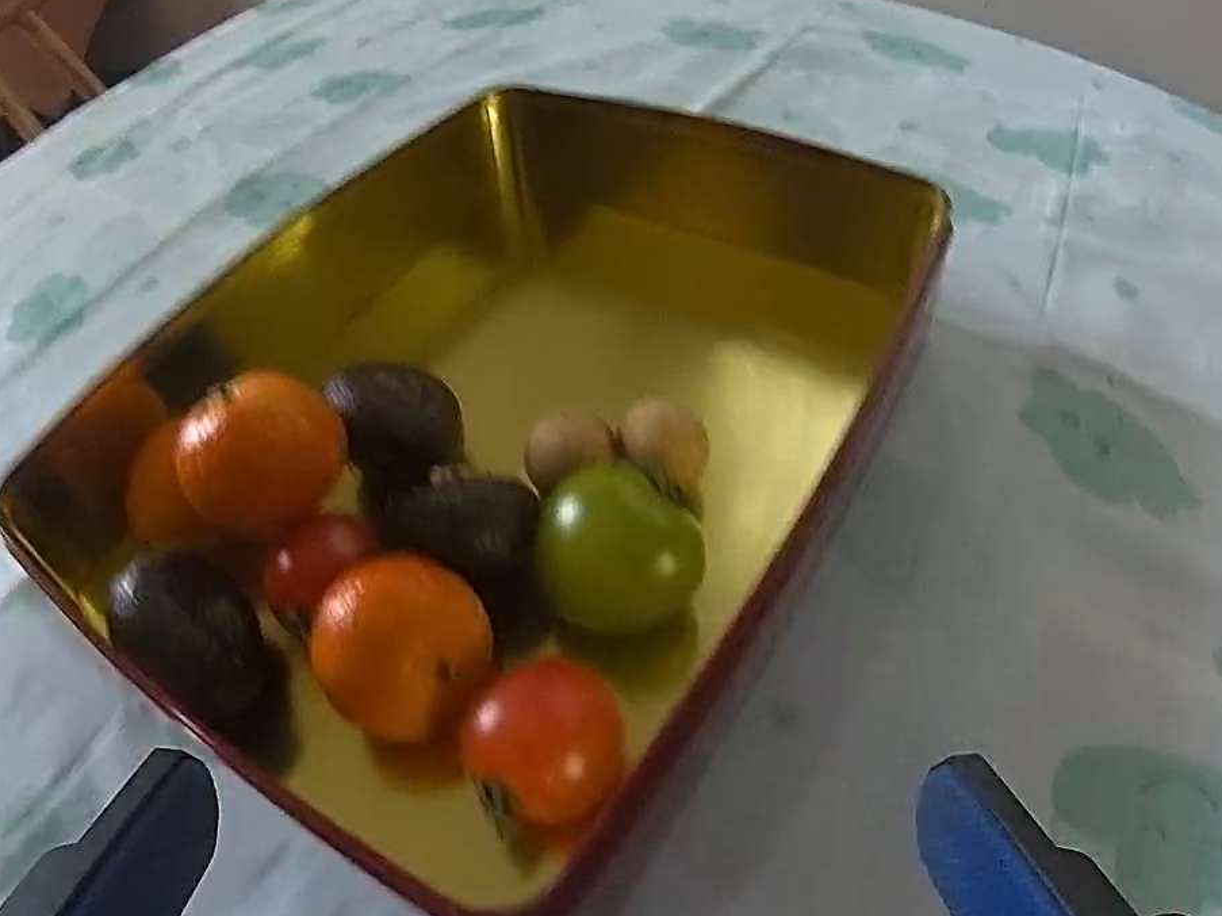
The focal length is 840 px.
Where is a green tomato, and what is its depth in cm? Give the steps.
Position in the image: (616, 545)
Edges: (619, 462), (619, 632)
Span in pixels = 632 - 462 = 170 px
Physical span ≈ 3.8 cm
Distance = focal length · physical span / span in pixels = 840 · 3.8 / 170 = 18.8 cm
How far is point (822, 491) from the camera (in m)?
0.154
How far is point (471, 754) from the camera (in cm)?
15.6
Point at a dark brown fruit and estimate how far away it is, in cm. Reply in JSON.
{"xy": [188, 625], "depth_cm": 16.7}
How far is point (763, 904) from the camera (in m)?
0.152
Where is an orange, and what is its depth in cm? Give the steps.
Position in the image: (398, 632)
Edges: (348, 718), (447, 571)
Span in pixels = √((447 - 348)² + (718 - 571)²) = 177 px
Physical span ≈ 3.7 cm
Distance = focal length · physical span / span in pixels = 840 · 3.7 / 177 = 17.6 cm
